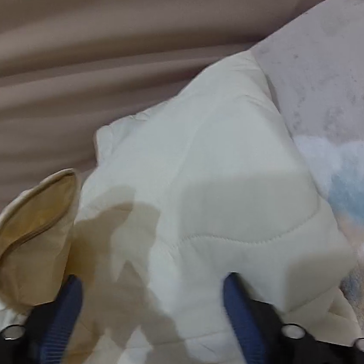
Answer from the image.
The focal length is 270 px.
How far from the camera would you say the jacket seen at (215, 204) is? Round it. Roughly 13 centimeters.
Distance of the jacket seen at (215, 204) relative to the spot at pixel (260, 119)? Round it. That's roughly 5 centimeters.
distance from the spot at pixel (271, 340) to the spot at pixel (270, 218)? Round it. About 5 centimeters, straight-line.
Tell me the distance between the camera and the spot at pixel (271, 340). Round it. 7 centimeters from the camera.
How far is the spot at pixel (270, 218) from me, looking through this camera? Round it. Depth: 11 centimeters.
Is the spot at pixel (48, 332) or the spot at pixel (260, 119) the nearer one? The spot at pixel (48, 332) is closest.
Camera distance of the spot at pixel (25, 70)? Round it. I'd say 26 centimeters.
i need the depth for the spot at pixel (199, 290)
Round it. Looks like 13 centimeters.
